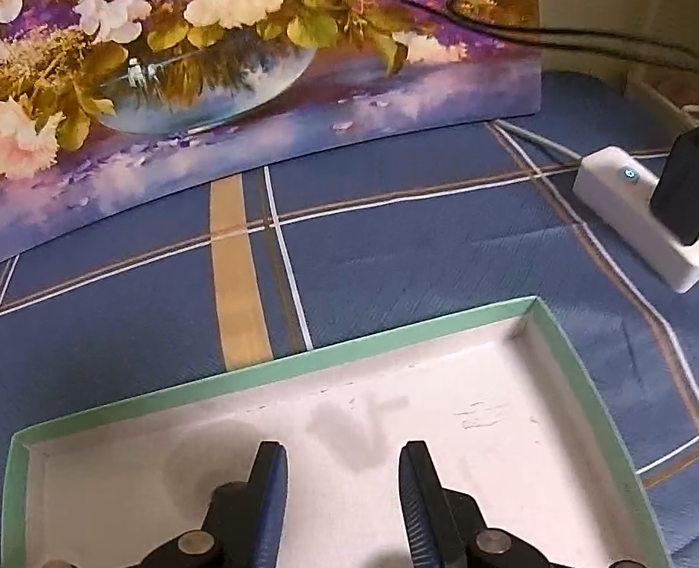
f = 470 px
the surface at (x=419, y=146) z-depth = 36cm
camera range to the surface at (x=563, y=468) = 19cm
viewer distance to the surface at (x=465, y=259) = 28cm
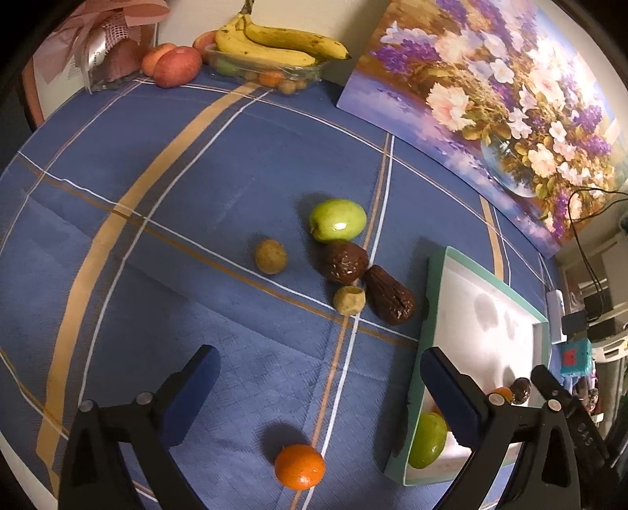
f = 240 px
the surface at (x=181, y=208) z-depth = 18cm
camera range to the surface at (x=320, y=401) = 17cm
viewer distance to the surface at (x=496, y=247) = 30cm
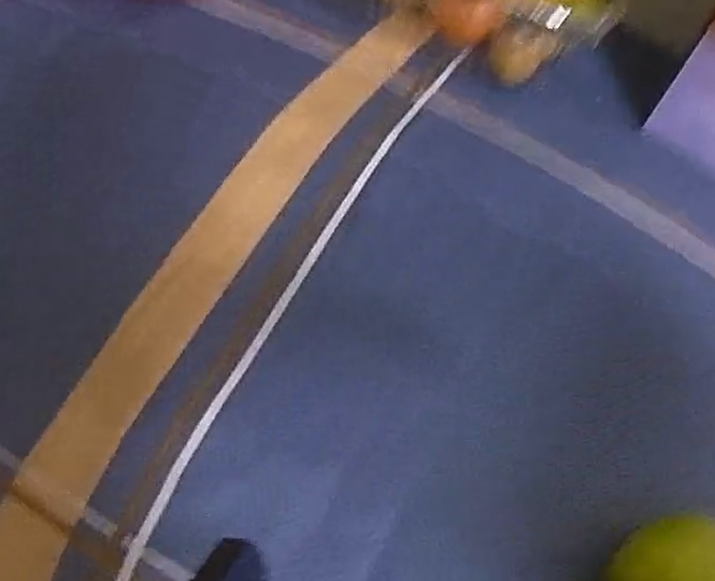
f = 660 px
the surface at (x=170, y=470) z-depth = 19cm
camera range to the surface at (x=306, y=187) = 25cm
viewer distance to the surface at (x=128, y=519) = 18cm
